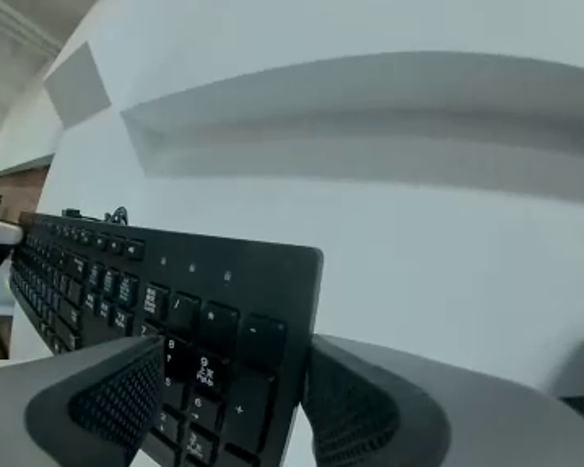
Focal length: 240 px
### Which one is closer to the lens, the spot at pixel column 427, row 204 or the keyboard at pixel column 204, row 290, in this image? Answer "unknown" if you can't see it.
The keyboard at pixel column 204, row 290.

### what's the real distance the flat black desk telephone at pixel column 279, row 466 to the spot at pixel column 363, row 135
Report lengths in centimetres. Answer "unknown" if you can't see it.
unknown

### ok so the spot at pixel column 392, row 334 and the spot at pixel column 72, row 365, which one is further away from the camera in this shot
The spot at pixel column 392, row 334.

